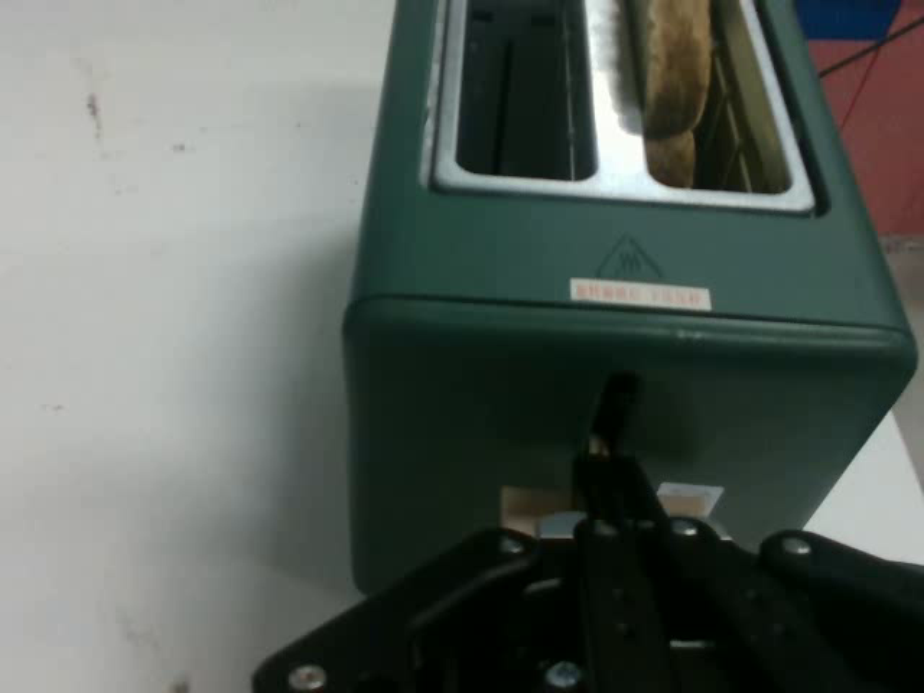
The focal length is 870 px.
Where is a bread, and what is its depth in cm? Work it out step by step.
Pixel: (670, 72)
Endpoints: (638, 69), (711, 66)
Apparent size = √((711 - 638)² + (69 - 66)²) = 73 px
Physical size ≈ 1.9 cm
Distance from the camera = focal length · physical size / apparent size = 870 · 1.9 / 73 = 22.6 cm
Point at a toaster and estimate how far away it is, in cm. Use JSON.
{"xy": [477, 374], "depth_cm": 19.3}
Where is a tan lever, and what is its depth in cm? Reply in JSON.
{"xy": [692, 500], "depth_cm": 23.1}
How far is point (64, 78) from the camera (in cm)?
49.4
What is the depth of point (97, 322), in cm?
38.7
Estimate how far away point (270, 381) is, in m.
0.372
